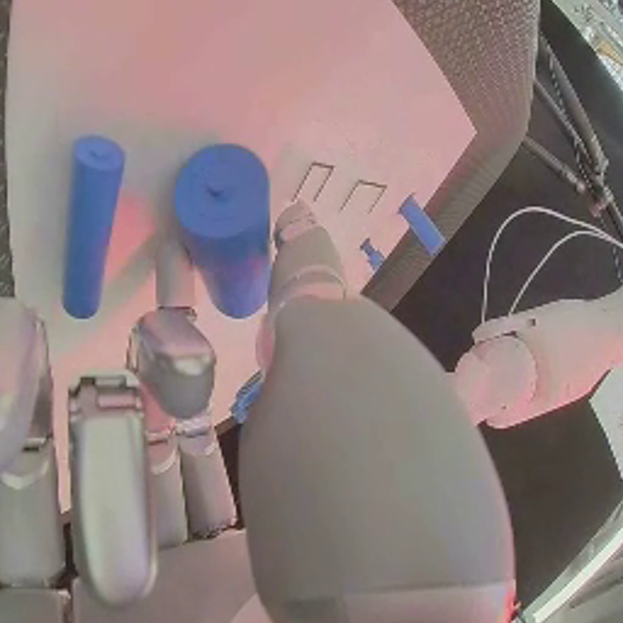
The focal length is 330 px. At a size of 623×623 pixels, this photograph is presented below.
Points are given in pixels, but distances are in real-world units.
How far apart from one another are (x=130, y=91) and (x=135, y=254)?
5.4cm

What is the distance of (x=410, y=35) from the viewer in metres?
0.142

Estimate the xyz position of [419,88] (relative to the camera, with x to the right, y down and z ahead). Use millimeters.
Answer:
(69, -107, 181)

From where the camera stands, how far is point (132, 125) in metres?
0.080

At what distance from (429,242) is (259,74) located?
7.97 inches

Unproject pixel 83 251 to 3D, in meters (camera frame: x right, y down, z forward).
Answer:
(-0.064, -0.015, 0.078)

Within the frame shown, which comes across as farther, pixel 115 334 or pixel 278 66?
pixel 115 334

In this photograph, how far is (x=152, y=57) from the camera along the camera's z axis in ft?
0.235

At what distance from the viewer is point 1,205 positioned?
0.212 ft

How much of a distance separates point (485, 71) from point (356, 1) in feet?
0.642

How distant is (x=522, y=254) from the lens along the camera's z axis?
2.497 feet

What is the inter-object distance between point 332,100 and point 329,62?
0.059ft

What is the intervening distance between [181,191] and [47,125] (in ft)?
0.152

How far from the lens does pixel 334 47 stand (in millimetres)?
116

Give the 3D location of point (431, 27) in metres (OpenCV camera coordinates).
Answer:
(0.071, -0.123, 0.155)

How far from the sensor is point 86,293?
0.287ft

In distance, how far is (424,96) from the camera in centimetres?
19.2

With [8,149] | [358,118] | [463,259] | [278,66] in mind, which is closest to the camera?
[8,149]

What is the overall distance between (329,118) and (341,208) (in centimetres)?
4.3

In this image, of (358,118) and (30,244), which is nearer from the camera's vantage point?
(30,244)

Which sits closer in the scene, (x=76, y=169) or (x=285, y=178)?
(x=76, y=169)

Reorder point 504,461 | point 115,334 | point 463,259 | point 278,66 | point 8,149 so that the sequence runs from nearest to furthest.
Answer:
point 8,149 → point 278,66 → point 115,334 → point 463,259 → point 504,461

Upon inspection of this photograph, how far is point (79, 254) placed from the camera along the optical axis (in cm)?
7.8
